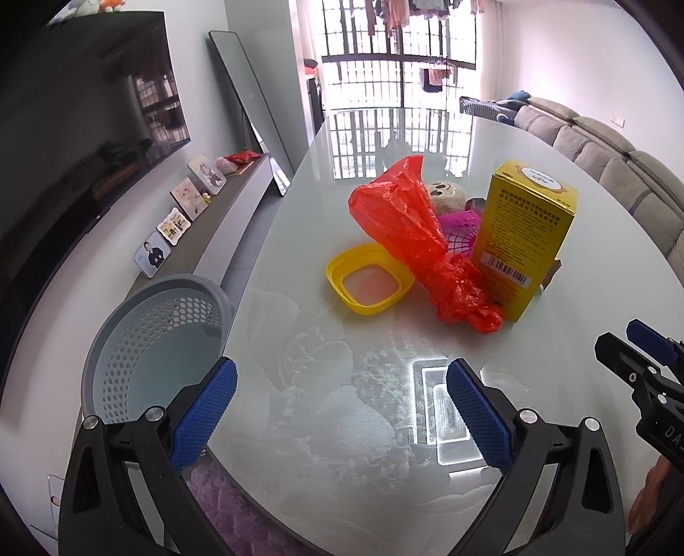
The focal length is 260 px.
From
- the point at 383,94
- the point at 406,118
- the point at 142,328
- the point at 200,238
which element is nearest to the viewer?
the point at 142,328

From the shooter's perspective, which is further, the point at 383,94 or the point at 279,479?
the point at 383,94

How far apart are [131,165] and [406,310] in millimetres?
1075

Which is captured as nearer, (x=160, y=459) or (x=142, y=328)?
(x=160, y=459)

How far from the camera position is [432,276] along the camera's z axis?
0.608 feet

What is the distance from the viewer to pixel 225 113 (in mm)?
1467

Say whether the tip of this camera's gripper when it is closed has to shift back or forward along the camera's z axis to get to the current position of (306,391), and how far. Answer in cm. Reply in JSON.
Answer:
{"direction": "forward", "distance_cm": 4.7}

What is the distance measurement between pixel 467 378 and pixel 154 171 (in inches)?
52.21

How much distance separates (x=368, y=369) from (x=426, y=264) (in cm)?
8.8

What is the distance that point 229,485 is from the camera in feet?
0.43

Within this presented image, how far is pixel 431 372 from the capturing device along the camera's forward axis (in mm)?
178

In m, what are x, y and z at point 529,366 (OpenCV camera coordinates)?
(0.153, 0.065, 0.167)

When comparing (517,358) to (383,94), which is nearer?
(517,358)

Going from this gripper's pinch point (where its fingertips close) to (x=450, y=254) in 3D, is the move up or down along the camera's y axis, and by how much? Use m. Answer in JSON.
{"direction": "up", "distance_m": 0.058}

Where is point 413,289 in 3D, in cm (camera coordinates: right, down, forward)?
(6.5, 0.3, 23.3)

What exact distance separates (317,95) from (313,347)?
3.25 metres

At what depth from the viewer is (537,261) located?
0.15 metres

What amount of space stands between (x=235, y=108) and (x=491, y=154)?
1901 millimetres

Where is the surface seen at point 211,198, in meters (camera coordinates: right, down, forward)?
(-0.685, -0.464, 1.213)

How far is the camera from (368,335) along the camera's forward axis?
206 mm

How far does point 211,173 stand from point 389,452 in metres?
1.52

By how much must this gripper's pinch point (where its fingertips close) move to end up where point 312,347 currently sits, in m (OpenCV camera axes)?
(-0.022, 0.014, 0.072)

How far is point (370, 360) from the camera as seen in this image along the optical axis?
0.625 feet

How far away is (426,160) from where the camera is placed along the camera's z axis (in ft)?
1.47

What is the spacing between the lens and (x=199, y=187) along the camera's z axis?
46.35 inches

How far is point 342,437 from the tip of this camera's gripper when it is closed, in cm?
6.9

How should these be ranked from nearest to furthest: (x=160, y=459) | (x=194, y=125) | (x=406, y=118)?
(x=160, y=459), (x=406, y=118), (x=194, y=125)
